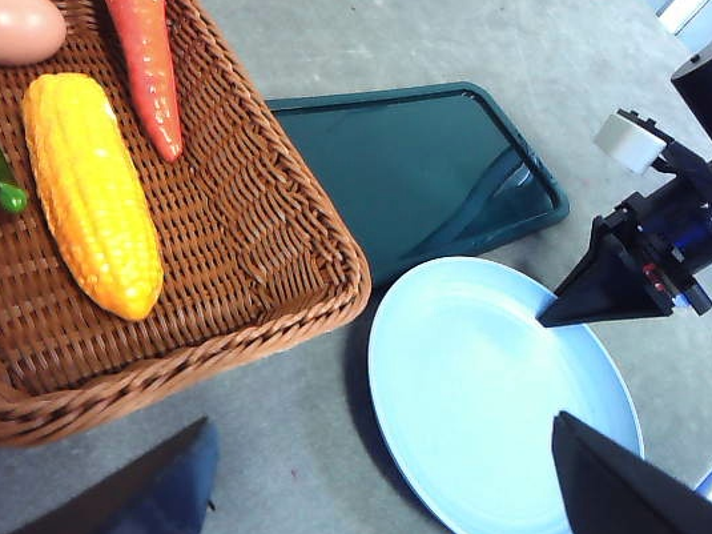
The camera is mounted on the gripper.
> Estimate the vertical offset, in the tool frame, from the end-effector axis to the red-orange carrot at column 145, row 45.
78 mm up
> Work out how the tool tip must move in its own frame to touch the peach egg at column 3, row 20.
207 mm left / 91 mm up / 249 mm forward
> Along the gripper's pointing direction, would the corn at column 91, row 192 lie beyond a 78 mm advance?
yes
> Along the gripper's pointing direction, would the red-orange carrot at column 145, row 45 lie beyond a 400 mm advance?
no
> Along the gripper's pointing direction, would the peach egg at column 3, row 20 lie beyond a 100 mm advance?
yes
